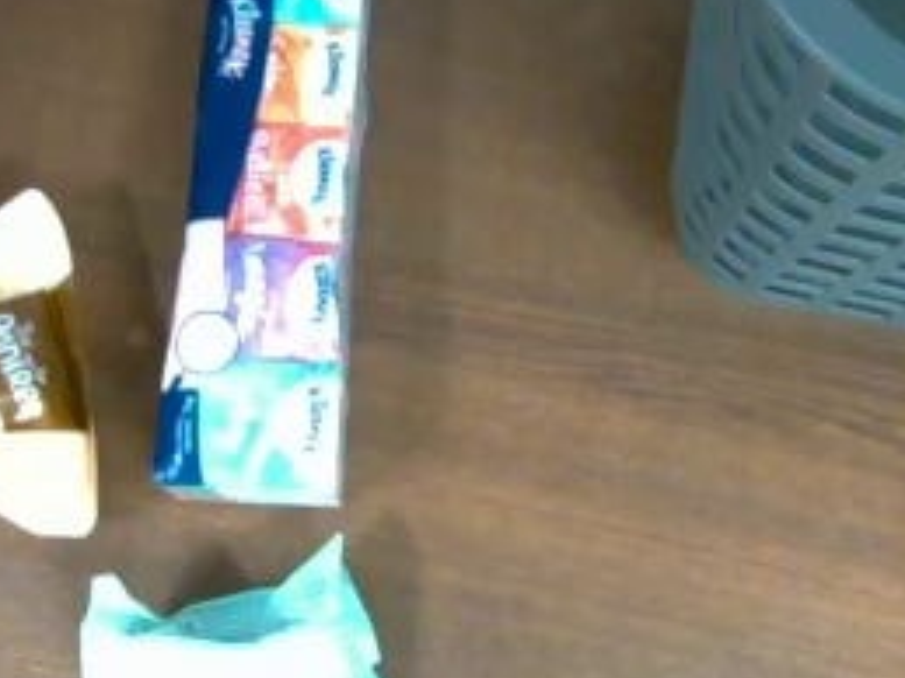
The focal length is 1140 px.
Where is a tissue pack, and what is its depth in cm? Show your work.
Location: (256, 340)
Endpoints: (191, 211), (351, 221)
Size in the image = √((351 − 191)² + (221 − 211)²) = 160 px
Physical size ≈ 6.9 cm
Depth = focal length × physical size / size in the image = 1140 × 6.9 / 160 = 49.2 cm
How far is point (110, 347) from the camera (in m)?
0.53
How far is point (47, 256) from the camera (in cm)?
50.8
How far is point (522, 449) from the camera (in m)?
0.52
